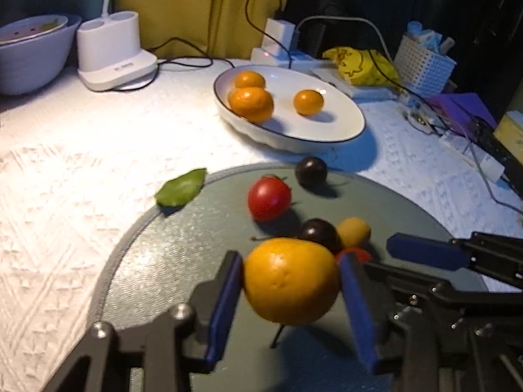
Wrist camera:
Pushing it toward the image centre, which direction does the green leaf go: right or left? Answer: right
If a scanner swept across the photo starting from its left edge, which would it reach first, the green leaf or the tomato located at [269, 197]? Answer: the green leaf
